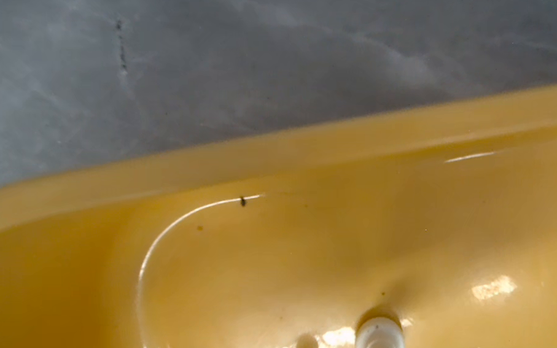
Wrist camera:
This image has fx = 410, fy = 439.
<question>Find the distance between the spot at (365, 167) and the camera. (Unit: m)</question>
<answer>0.121 m</answer>
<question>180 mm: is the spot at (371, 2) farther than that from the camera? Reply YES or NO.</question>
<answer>NO</answer>
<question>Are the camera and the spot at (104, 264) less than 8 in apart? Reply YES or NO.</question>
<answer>YES</answer>
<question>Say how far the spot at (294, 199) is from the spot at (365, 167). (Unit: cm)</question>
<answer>2.3 cm</answer>
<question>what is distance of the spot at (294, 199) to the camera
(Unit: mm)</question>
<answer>126 mm</answer>
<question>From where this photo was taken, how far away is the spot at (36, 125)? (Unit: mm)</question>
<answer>141 mm</answer>
